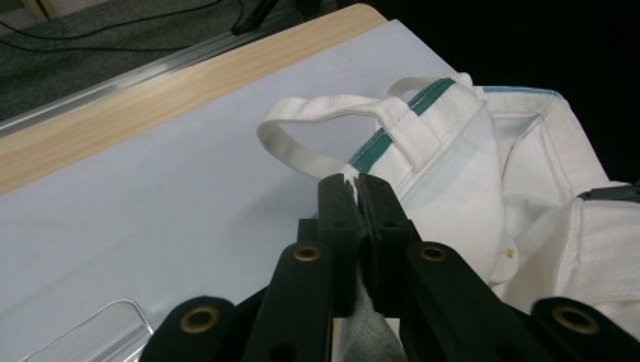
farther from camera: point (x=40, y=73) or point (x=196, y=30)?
point (x=196, y=30)
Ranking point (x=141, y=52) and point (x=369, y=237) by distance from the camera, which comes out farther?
point (x=141, y=52)
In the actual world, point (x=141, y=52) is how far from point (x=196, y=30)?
around 21.9 centimetres
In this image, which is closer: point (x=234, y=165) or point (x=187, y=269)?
point (x=187, y=269)
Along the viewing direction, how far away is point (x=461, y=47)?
around 53.7 centimetres
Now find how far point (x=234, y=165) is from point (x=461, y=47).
around 43.3 centimetres
